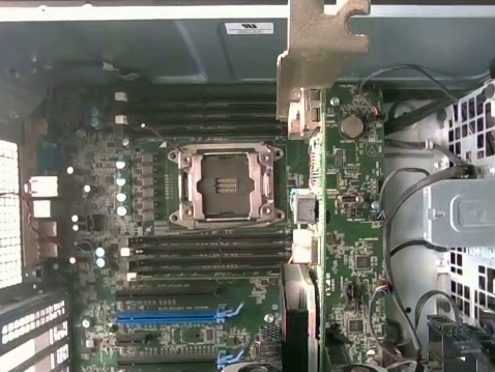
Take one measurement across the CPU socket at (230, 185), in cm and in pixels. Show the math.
Physical size ≈ 8.4 cm
Edge pixels: (178, 187), (273, 184)
Apparent size = sqrt((273 - 178)^2 + (187 - 184)^2) = 95 px
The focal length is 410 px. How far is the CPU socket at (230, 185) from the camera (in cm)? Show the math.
Distance from the camera = focal length * physical size / apparent size = 410 * 8.4 / 95 = 36.3 cm
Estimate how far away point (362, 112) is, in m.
0.37
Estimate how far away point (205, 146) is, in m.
0.36
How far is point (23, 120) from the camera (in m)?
0.32
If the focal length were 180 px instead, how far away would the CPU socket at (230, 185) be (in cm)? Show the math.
Distance from the camera = focal length * physical size / apparent size = 180 * 8.4 / 95 = 15.9 cm
